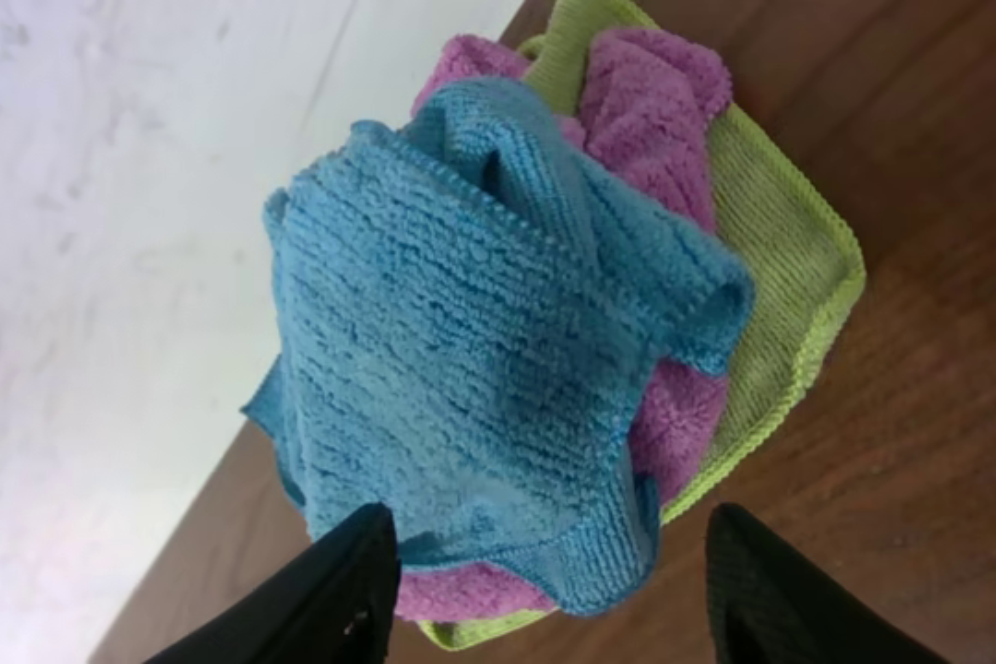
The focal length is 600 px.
**When adding a border on one side to centre the purple cloth at (657, 113), which side gets the border, left or right?
1: left
2: right**
2

**Which side of the photo is the purple cloth at (657, 113) not on, left or right?
1: left
2: right**
1

